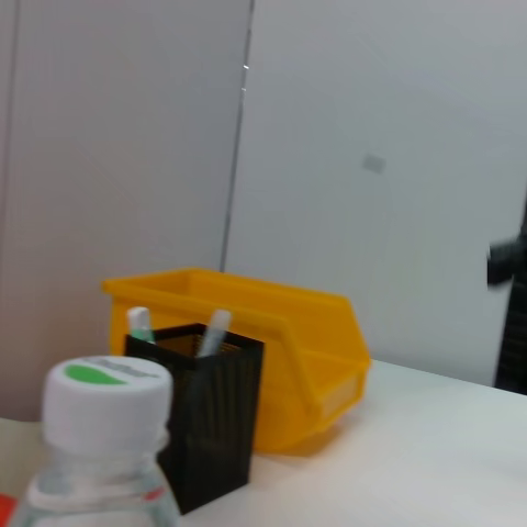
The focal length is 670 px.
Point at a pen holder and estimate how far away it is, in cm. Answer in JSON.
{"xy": [205, 458], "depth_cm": 45.7}
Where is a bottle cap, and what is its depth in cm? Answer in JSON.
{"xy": [105, 403], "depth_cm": 16.9}
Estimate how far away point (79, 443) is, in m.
0.170
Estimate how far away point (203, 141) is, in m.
0.854
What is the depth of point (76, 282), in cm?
66.7
